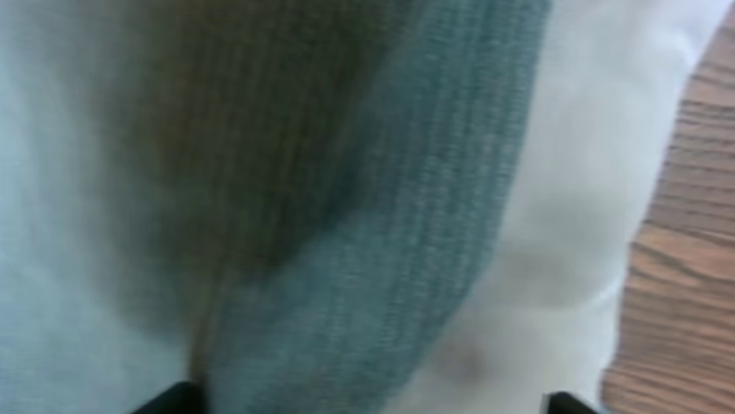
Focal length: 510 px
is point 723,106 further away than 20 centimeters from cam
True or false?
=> False.
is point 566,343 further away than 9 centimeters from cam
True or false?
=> True.
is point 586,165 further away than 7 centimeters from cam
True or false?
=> True.
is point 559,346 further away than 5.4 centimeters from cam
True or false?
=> True.
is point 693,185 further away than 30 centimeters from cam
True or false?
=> False.
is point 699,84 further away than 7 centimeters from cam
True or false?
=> True.
